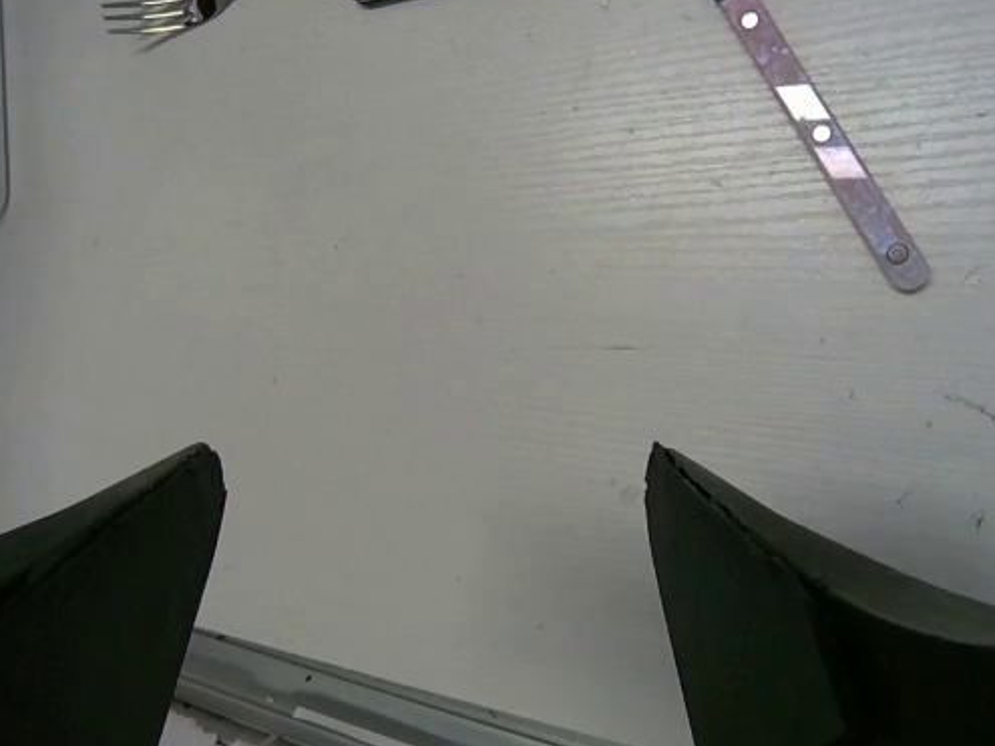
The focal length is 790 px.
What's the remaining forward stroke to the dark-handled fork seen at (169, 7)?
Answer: Around 309 mm.
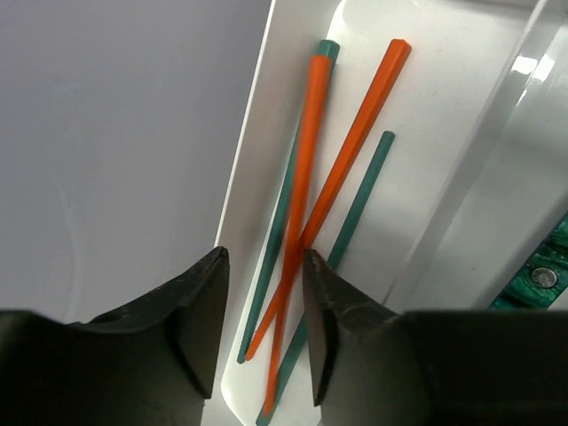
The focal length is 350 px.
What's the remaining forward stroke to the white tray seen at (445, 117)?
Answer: Around 24 mm.
